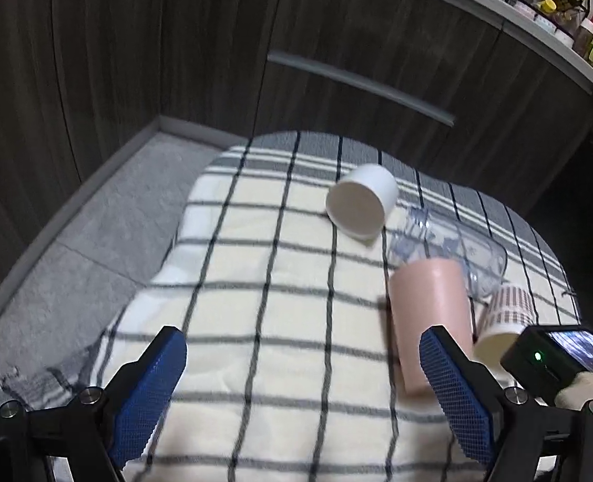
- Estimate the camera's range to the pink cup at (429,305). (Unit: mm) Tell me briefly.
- About 247 mm.
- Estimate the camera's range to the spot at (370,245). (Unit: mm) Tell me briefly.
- About 359 mm.
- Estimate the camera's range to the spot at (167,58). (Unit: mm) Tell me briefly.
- About 930 mm.
